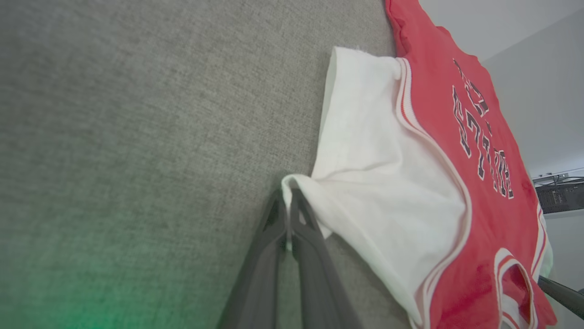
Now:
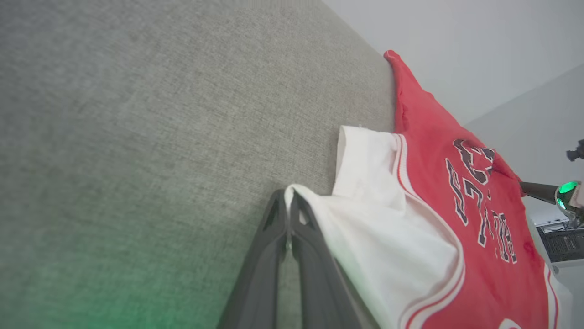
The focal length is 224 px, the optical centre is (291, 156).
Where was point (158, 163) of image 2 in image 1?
[120, 37]
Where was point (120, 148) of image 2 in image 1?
[73, 16]
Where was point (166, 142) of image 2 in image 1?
[129, 16]
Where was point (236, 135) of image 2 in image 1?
[214, 20]
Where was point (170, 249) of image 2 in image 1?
[140, 130]
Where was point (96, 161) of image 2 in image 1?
[45, 28]
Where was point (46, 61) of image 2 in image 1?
out of view
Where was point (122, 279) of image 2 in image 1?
[85, 155]
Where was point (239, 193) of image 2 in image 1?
[219, 82]
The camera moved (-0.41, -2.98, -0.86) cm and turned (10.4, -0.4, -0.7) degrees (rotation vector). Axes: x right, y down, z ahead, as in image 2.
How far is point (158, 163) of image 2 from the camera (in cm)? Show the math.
Match in image 1: (120, 37)
Lens distortion: too large to triangulate
Depth by eye ≈ 8.9 cm
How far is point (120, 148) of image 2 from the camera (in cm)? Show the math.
Match in image 1: (73, 16)
Lens distortion: too large to triangulate
Depth by eye ≈ 8.4 cm
